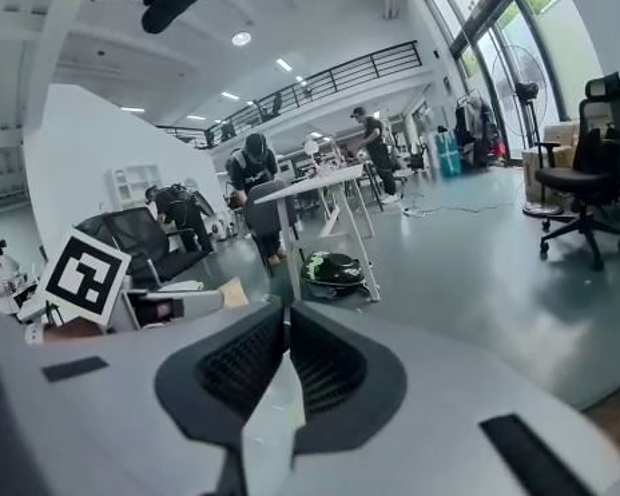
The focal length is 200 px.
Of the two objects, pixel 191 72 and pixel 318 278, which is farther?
pixel 191 72

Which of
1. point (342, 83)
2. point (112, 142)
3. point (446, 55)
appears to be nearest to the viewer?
point (112, 142)

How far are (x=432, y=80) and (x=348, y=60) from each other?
2392 mm

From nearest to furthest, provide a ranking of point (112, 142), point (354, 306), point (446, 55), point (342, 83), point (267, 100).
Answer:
point (354, 306) < point (112, 142) < point (446, 55) < point (342, 83) < point (267, 100)

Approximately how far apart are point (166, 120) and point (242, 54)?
4.413m

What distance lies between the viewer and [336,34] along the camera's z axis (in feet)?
12.201

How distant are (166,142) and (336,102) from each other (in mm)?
4500

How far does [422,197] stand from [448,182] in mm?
871

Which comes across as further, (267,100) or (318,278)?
(267,100)

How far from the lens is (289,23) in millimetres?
3517

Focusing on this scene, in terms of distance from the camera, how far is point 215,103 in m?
5.881

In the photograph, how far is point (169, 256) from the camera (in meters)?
1.602

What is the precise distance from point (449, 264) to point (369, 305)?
2.053 feet

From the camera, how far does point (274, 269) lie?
1.932 metres

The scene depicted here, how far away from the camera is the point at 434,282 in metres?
1.147

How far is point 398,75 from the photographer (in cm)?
377.8

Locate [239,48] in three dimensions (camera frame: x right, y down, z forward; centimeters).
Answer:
(-208.9, -600.9, 406.5)

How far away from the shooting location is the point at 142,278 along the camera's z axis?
3.853 ft

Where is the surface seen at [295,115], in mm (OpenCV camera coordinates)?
(-367, -3859, 5076)

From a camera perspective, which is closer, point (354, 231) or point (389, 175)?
point (354, 231)

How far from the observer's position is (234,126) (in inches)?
241.85

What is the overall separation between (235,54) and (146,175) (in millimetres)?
4944

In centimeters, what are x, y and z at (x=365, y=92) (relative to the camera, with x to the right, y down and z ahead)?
(157.4, -401.6, 428.0)
